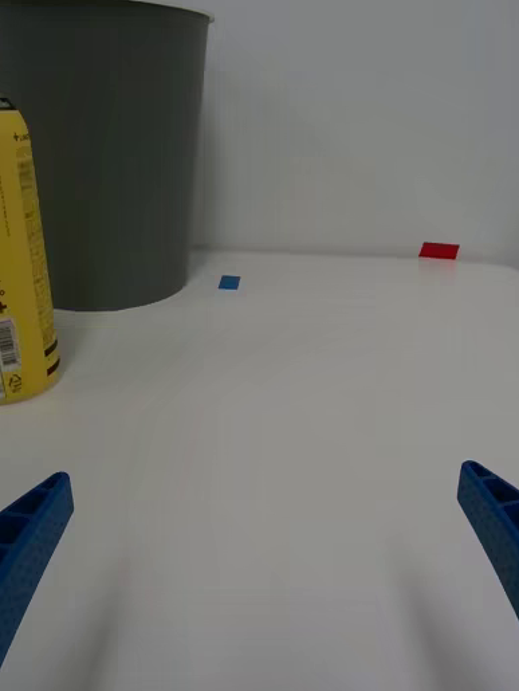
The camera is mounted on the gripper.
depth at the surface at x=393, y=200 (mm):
587
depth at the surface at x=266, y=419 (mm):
315
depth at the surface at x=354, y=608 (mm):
205
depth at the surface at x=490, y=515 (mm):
127
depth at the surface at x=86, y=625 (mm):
195
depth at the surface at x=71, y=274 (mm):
423
